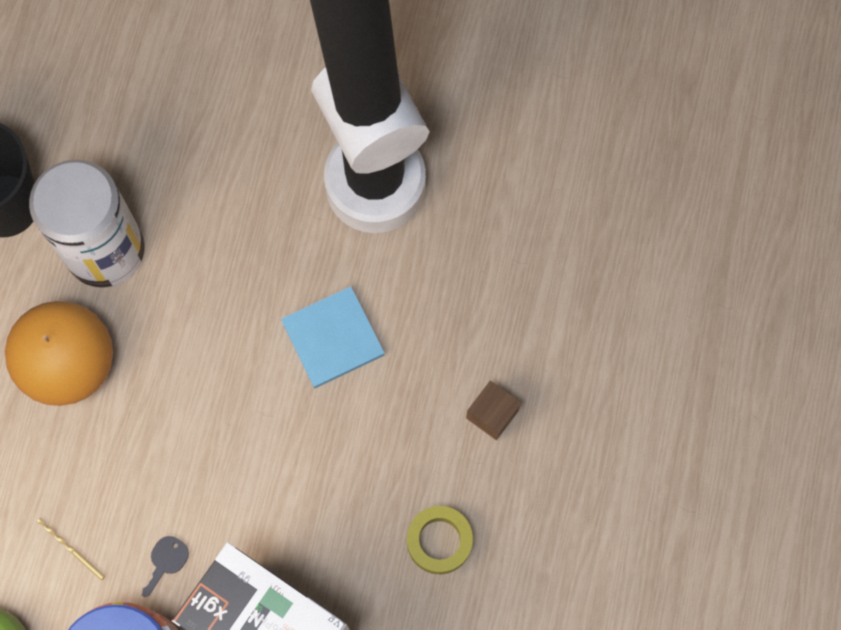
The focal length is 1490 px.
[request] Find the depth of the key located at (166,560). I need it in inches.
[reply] Roughly 45.3 in.
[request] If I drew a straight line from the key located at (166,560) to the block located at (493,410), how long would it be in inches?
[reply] Roughly 11.0 in.
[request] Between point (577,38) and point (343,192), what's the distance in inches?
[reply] Roughly 10.0 in.
